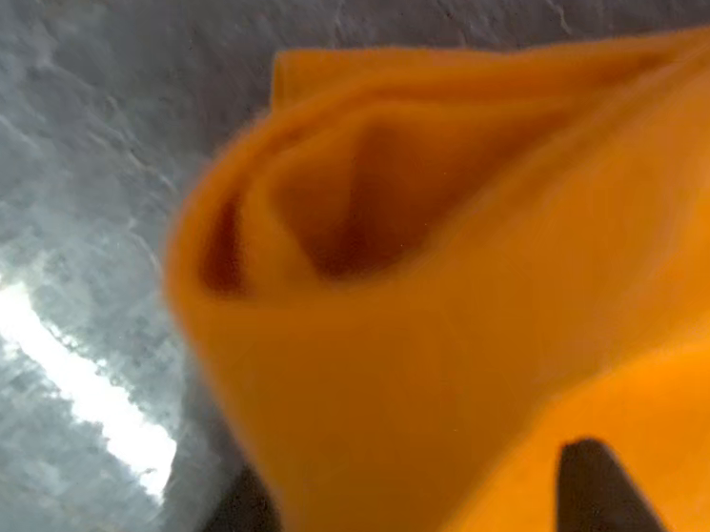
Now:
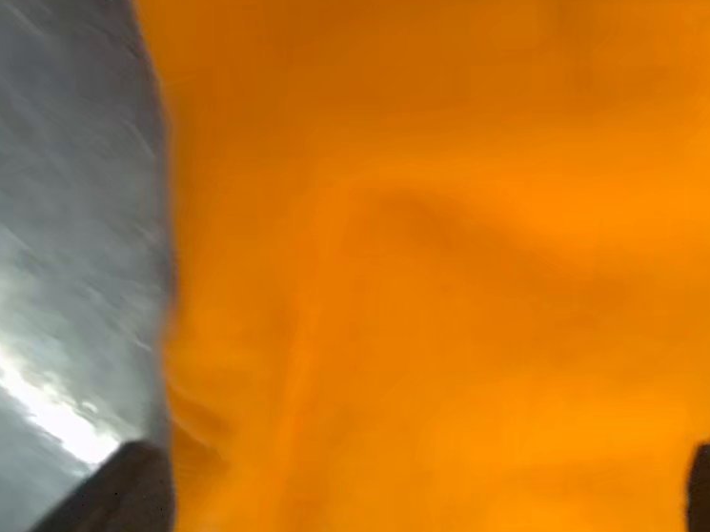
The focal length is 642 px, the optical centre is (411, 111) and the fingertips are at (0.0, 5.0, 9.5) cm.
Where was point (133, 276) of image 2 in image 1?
[145, 395]
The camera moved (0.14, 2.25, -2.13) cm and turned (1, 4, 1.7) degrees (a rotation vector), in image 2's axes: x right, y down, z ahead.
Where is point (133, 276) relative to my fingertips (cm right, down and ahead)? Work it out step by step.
Match in image 1: (145, 395)
Lens distortion: small
Without the rotation = (145, 395) rotated by (-1, -4, -1.7) degrees = (98, 427)
Disparity in y = 427 - 276 = 151 px
Pixels from centre = 427 - 111 = 316 px
Depth = (focal length * move down - pixels from centre * move ahead) / disparity = (642 * 2.25 - 316 * (-2.13)) / 151 = (1444.5 - (-673.08)) / 151 = 2117.58 / 151 = 14.0 cm
Right of the camera ~ -6.1 cm
Down from the camera ~ 3.4 cm
From the fingertips = (right, down, depth) - fingertips = (-6.1, 3.4, 14.0) - (0.0, 5.0, 9.5) = (-6.1, -1.6, 4.5) cm
Would closing now pinch that exact spot? no
